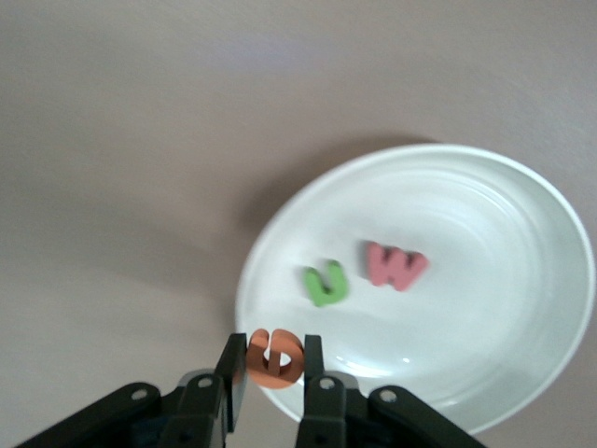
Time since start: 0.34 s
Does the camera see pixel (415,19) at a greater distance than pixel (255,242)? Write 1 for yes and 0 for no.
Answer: 0
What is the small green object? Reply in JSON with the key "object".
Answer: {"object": "letter-shaped piece"}
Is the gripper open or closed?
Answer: Partly closed, gripping something
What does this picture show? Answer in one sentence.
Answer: A black gripper holds an orange letter-shaped piece at the edge of a white round dish that has a green and a pink letter-shaped piece in it, on a plain light surface.
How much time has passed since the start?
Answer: 0.34 s
